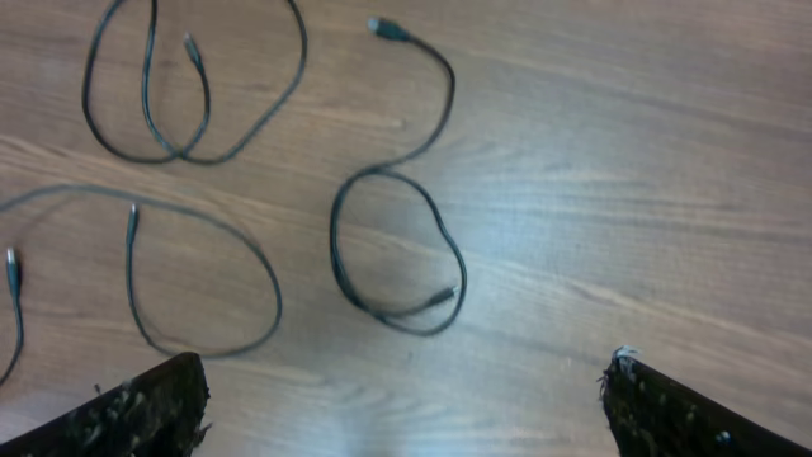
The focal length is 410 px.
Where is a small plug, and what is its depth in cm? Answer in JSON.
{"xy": [385, 27], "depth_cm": 44.3}
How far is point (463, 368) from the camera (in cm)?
43.6
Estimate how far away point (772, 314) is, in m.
0.439
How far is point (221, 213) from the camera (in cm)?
44.1
